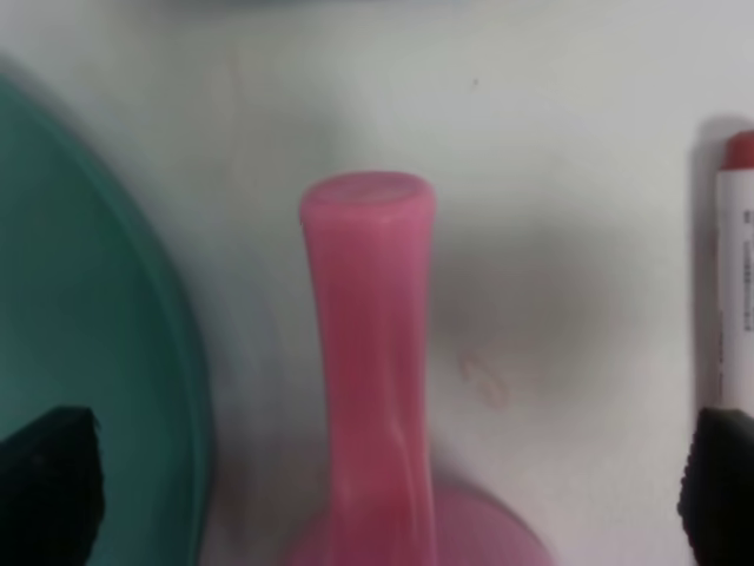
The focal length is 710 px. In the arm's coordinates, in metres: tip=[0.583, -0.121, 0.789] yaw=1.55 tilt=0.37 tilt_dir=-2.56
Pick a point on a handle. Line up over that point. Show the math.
Handle: at (371, 354)
Where the gripper would land: (402, 469)
Gap right in the image ≈ -0.002 m
Gap up in the image ≈ 0.022 m
Image right, in the arm's axes = (cos(yaw), sin(yaw)) = (cos(1.55), sin(1.55)) = (0.021, 1.000)
Image up, in the arm's axes = (-sin(yaw), cos(yaw)) = (-1.000, 0.021)
Move = gap right × image right + gap up × image up = -0.002 × (0.021, 1.000) + 0.022 × (-1.000, 0.021) = (-0.022, -0.002) m
Goal = tip + move = (0.583, -0.121) + (-0.022, -0.002) = (0.561, -0.123) m
Distance to move = √((-0.022)² + (-0.002)²) = 0.022 m
Lined up already (within 0.02 m)? 0.022 ≥ 0.02, so no
